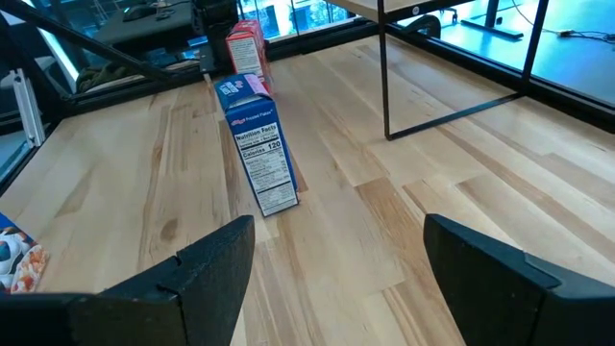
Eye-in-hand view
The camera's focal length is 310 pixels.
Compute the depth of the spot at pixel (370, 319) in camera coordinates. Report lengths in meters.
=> Around 0.223 meters
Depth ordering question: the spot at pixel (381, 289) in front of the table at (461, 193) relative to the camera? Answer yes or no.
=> Yes
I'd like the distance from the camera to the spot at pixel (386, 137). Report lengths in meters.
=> Around 0.392 meters
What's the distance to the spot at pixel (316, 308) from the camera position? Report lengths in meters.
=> Around 0.236 meters
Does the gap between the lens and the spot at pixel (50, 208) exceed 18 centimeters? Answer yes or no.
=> Yes
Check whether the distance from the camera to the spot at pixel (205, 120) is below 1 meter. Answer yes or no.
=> Yes
